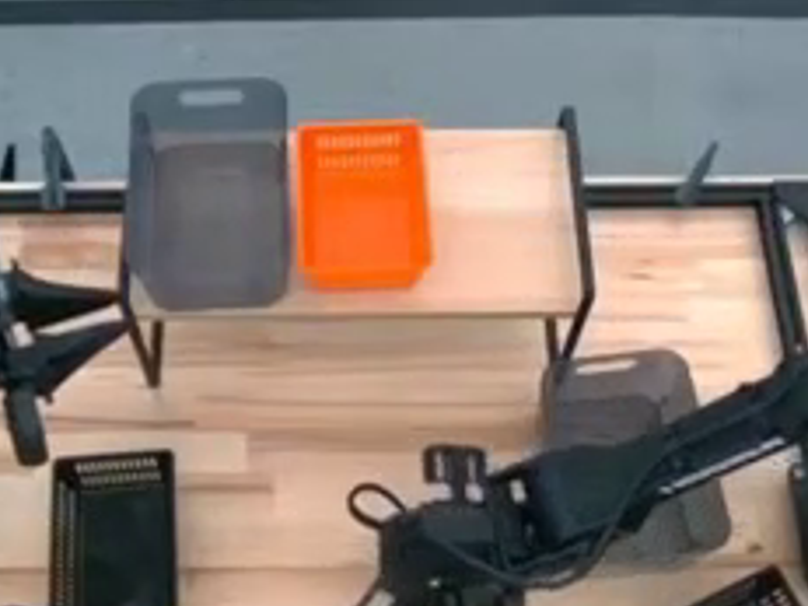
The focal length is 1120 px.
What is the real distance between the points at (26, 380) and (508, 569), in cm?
35.8
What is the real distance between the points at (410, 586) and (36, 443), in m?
0.279
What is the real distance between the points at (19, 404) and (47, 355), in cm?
4.3
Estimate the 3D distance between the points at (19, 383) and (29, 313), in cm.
8.6
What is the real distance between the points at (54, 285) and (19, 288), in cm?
2.4
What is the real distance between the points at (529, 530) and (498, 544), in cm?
4.3
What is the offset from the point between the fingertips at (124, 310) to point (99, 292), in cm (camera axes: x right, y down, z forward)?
-1.7, -1.2, -0.5
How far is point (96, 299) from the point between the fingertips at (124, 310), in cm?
2.1
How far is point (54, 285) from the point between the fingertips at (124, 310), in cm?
5.1
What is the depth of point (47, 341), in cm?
75.6
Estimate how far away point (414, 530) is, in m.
0.798
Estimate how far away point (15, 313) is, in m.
0.794
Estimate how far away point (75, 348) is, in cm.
76.9
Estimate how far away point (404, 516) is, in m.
0.813
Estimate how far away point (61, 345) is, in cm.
76.4
